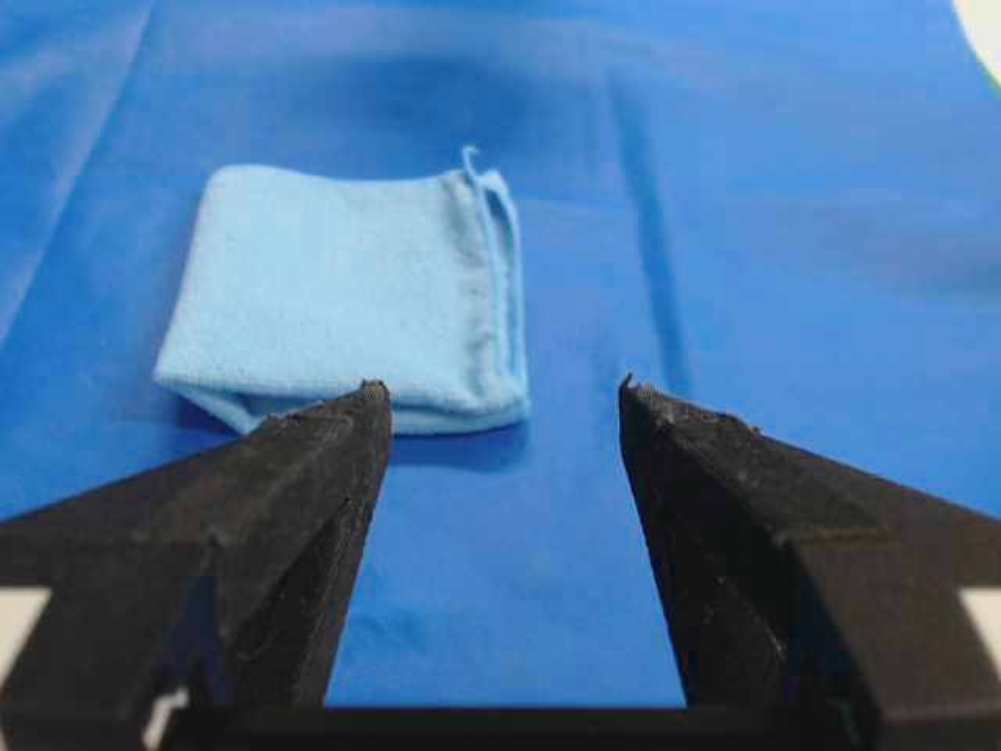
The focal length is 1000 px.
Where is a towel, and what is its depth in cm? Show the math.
Position in the image: (324, 285)
Opposite edges: (176, 304), (522, 286)
Size in the image = √((522 - 176)² + (304 - 286)²) = 346 px
Actual size ≈ 14.7 cm
Depth = focal length · actual size / size in the image = 1000 · 14.7 / 346 = 42.5 cm
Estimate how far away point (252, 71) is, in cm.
55.7
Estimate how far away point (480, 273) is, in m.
0.44
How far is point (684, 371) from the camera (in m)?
0.42
